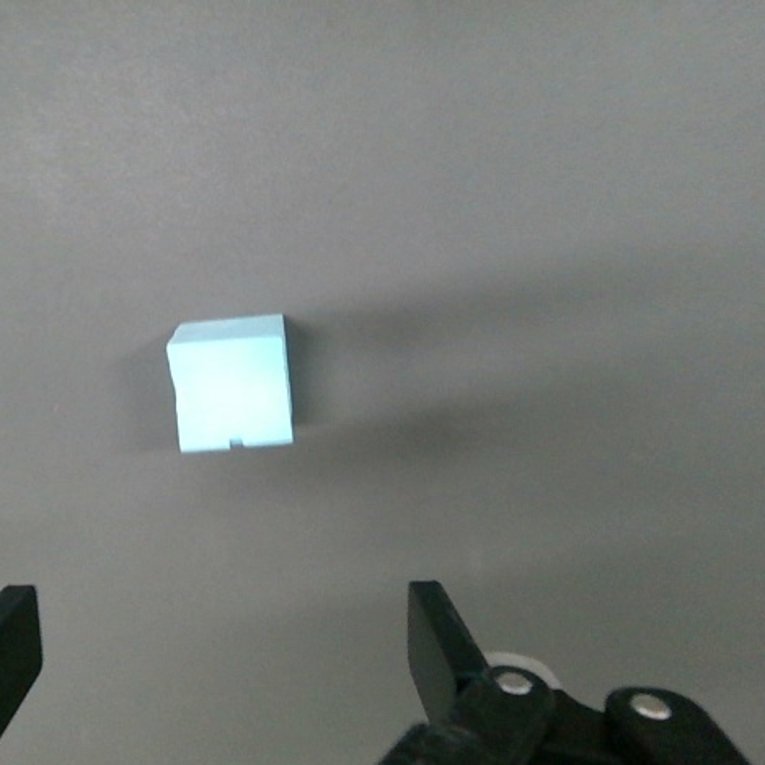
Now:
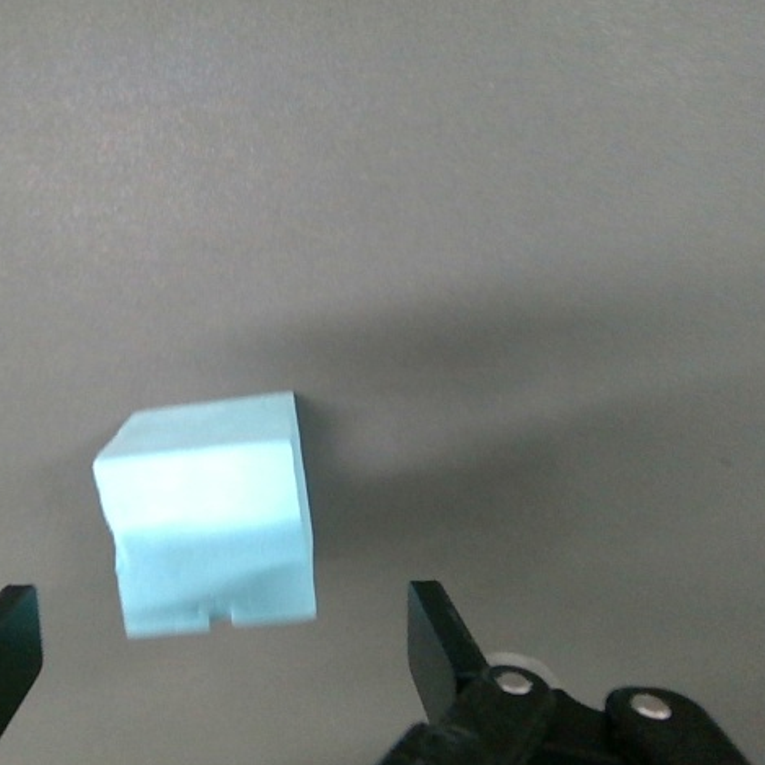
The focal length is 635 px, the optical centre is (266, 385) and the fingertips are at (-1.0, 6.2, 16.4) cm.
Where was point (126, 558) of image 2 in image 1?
[183, 404]
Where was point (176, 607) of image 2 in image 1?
[211, 436]
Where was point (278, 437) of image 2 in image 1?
[274, 335]
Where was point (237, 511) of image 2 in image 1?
[249, 378]
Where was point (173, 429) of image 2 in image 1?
[210, 331]
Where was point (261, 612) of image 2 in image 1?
[261, 439]
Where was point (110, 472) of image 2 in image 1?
[179, 351]
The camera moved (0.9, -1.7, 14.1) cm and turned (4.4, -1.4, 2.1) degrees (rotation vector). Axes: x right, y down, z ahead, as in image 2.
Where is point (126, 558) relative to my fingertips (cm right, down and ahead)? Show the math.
Same point in image 1: (183, 404)
Lens distortion: small
Corrected for the turn = (183, 404) rotated by (-4.4, 1.4, -2.1) degrees = (200, 456)
Parallax in y = 456 - 558 = -102 px
Pixels from centre = 456 - 385 = 71 px
Depth = (focal length * move down - pixels from centre * move ahead) / parallax = (635 * (-1.7) - 71 * 14.1) / (-102) = (-1079.5 - 1001.1) / (-102) = -2080.6 / (-102) = 20.4 cm
Right of the camera = (x - centre x) * depth / focal length = (126 - 266) * 20.4 / 635 = -4.5 cm
Down from the camera = (y - centre y) * depth / focal length = (558 - 385) * 20.4 / 635 = 5.6 cm
Offset = (right, down, depth) - fingertips = (-4.5, 5.6, 20.4) - (-1.0, 6.2, 16.4) = (-3.5, -0.6, 4.0) cm
Would closing now pinch that exact spot? no
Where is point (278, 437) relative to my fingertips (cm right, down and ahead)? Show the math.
Same point in image 1: (274, 335)
Lens distortion: small
Corrected for the turn = (274, 335) rotated by (-4.4, 1.4, -2.1) degrees = (289, 383)
Parallax in y = 383 - 437 = -54 px
Pixels from centre = 383 - 385 = -2 px
Depth = (focal length * move down - pixels from centre * move ahead) / parallax = (635 * (-1.7) - (-2) * 14.1) / (-54) = (-1079.5 - (-28.2)) / (-54) = -1051.3 / (-54) = 19.5 cm
Right of the camera = (x - centre x) * depth / focal length = (278 - 266) * 19.5 / 635 = 0.4 cm
Down from the camera = (y - centre y) * depth / focal length = (437 - 385) * 19.5 / 635 = 1.6 cm
Offset = (right, down, depth) - fingertips = (0.4, 1.6, 19.5) - (-1.0, 6.2, 16.4) = (1.4, -4.6, 3.1) cm
Would closing now pinch that exact spot? no
